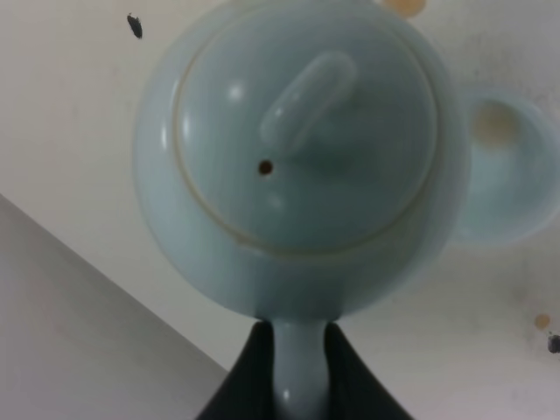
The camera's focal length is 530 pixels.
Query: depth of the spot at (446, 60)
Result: 19.8 centimetres
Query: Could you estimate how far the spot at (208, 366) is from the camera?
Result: 39.7 centimetres
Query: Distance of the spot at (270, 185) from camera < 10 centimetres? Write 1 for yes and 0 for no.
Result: 0
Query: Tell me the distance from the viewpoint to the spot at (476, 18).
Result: 18.6 centimetres
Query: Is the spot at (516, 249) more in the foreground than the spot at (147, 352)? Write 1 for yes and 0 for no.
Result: 1
